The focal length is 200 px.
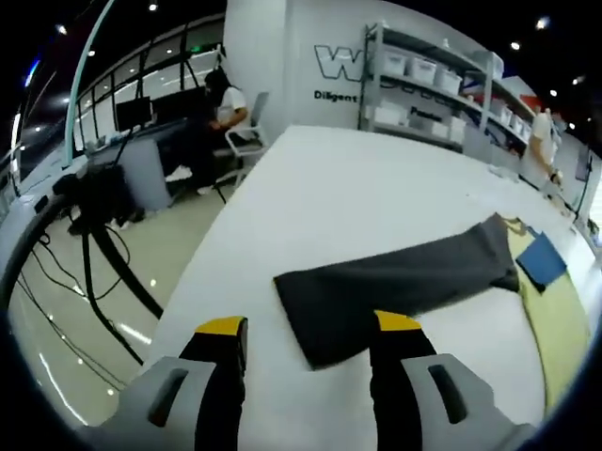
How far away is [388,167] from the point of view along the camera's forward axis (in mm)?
430

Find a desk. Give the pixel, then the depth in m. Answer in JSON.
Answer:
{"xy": [320, 202], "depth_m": 0.284}

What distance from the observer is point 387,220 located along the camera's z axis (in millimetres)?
254

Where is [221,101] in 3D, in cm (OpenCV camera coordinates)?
(-75.5, -111.8, 143.6)

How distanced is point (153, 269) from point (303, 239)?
138.3 cm

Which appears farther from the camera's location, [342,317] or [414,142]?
[414,142]

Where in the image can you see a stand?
(115, 257)

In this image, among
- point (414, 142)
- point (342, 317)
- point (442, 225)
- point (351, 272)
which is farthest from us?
point (414, 142)

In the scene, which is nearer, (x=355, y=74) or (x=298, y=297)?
(x=298, y=297)

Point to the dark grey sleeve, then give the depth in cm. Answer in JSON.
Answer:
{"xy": [395, 287], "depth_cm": 16.4}

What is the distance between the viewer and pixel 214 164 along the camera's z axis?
1.634m

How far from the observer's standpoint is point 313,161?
0.429 m

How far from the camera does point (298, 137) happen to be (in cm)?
62.5

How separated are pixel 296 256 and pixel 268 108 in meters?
2.237

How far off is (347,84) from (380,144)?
6.387ft

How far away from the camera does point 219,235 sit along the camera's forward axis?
218 mm

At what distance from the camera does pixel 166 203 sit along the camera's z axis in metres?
1.504

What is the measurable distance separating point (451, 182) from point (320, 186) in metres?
0.360

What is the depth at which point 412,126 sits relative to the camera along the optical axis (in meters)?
2.172

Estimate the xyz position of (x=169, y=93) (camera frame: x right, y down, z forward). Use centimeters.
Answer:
(-222.2, -215.8, 216.9)
